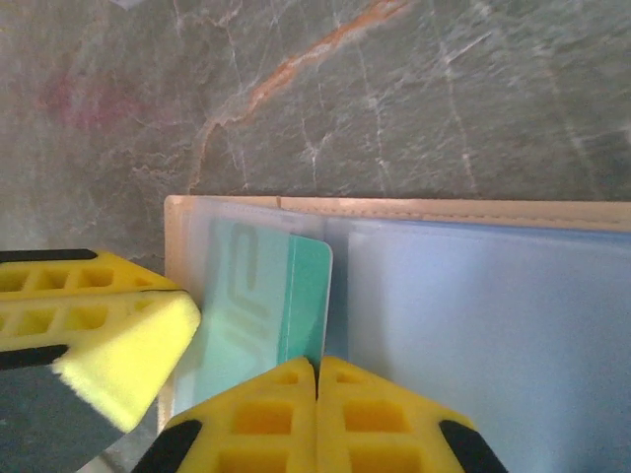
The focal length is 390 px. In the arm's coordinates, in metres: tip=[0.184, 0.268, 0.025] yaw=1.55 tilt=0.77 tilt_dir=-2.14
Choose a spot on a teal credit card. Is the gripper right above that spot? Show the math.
Teal credit card: at (308, 286)
Going straight down, the gripper lands at: (342, 366)
Error right in the picture ≈ -0.005 m
Error up in the picture ≈ 0.021 m
Picture right, in the arm's axes = (cos(yaw), sin(yaw)) = (cos(1.55), sin(1.55)) = (0.021, 1.000)
Picture up, in the arm's axes = (-sin(yaw), cos(yaw)) = (-1.000, 0.021)
Move = error right × picture right + error up × picture up = -0.005 × (0.021, 1.000) + 0.021 × (-1.000, 0.021) = (-0.021, -0.005) m
Goal = tip + move = (0.184, 0.268) + (-0.021, -0.005) = (0.163, 0.263) m
Length of the move = √((-0.021)² + (-0.005)²) = 0.022 m
Lined up (within 0.02 m)? 0.022 ≥ 0.02, so no
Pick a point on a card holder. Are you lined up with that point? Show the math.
Card holder: at (444, 208)
Going straight down, the gripper lands at: (342, 366)
Error right in the picture ≈ 0.025 m
Error up in the picture ≈ 0.041 m
Picture right, in the arm's axes = (cos(yaw), sin(yaw)) = (cos(1.55), sin(1.55)) = (0.021, 1.000)
Picture up, in the arm's axes = (-sin(yaw), cos(yaw)) = (-1.000, 0.021)
Move = error right × picture right + error up × picture up = 0.025 × (0.021, 1.000) + 0.041 × (-1.000, 0.021) = (-0.040, 0.026) m
Goal = tip + move = (0.184, 0.268) + (-0.040, 0.026) = (0.144, 0.294) m
Length of the move = √((-0.040)² + 0.026²) = 0.048 m
Lined up (within 0.02 m)? 0.048 ≥ 0.02, so no
